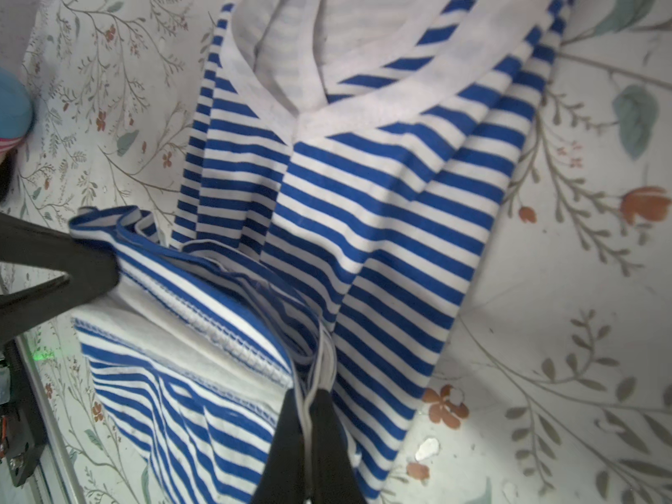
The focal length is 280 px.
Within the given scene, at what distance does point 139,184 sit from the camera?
0.209 metres

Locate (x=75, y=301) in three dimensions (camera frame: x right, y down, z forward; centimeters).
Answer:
(-10.5, 1.9, 10.4)

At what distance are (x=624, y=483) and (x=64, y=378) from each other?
382 millimetres

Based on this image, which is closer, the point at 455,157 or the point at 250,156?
the point at 455,157

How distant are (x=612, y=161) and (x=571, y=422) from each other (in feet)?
0.277

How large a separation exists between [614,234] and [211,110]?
0.179 meters

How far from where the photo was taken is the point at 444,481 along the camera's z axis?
120 millimetres

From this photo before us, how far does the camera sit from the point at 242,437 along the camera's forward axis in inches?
4.46

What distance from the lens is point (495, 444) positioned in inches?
4.50

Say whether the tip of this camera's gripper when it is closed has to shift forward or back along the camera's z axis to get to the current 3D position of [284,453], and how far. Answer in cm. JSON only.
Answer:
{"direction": "back", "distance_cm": 2.9}

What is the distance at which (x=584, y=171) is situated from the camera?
10.7 cm

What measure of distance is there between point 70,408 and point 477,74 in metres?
0.378

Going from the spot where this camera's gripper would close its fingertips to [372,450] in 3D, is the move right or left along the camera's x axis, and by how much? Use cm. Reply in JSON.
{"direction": "right", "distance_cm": 2.5}

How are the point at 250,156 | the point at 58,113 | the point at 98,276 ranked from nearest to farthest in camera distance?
the point at 98,276
the point at 250,156
the point at 58,113

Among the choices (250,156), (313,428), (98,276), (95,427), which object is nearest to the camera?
(313,428)

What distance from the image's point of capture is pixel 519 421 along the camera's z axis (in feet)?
0.366

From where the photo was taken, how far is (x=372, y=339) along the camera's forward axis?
12.5 cm

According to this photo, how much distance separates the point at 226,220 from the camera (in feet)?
0.489

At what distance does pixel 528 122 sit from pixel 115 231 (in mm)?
164

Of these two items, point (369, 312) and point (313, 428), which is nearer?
point (313, 428)

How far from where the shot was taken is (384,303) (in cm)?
12.4

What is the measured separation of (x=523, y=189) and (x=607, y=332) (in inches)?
2.04

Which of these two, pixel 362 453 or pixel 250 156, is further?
pixel 250 156

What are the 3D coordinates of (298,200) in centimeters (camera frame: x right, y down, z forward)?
(-1.7, -2.2, 12.7)

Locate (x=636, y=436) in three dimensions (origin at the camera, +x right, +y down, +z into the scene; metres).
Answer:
(0.095, 0.055, 0.100)

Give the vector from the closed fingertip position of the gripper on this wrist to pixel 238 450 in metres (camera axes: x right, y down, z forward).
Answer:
(-0.030, 0.029, 0.020)

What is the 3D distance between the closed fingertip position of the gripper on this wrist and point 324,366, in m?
0.014
